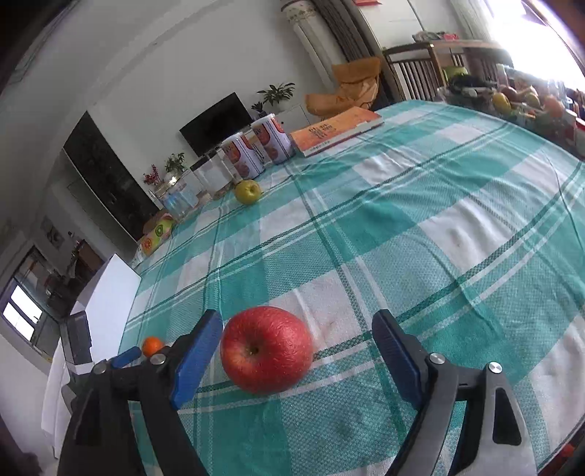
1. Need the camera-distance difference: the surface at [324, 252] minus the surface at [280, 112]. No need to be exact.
-208cm.
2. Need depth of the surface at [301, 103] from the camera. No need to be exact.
238cm.
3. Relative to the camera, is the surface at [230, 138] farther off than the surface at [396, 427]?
Yes.
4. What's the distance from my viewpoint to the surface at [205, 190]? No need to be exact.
58cm.
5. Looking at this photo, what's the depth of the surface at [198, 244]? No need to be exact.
42cm.
